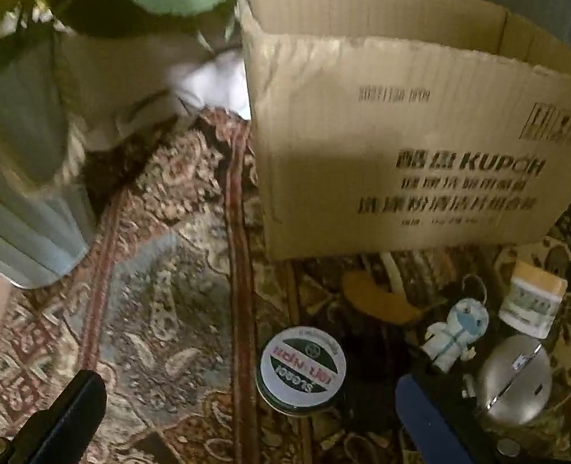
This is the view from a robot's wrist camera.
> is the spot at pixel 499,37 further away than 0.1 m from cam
Yes.
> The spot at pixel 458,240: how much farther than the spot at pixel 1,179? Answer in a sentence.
The front-to-back separation from the spot at pixel 1,179 back to the spot at pixel 458,240 is 0.090 m.
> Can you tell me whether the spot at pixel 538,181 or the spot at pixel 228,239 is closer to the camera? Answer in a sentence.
The nearer to the camera, of the spot at pixel 538,181 and the spot at pixel 228,239, is the spot at pixel 538,181.
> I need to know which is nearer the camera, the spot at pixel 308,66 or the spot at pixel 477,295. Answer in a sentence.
Of the spot at pixel 308,66 and the spot at pixel 477,295, the one in front from the camera's view is the spot at pixel 308,66.
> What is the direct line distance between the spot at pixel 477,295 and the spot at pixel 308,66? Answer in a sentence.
The spot at pixel 477,295 and the spot at pixel 308,66 sit about 0.187 m from each other.
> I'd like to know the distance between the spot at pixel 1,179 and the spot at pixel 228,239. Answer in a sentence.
A straight line from the spot at pixel 1,179 to the spot at pixel 228,239 would be 0.157 m long.
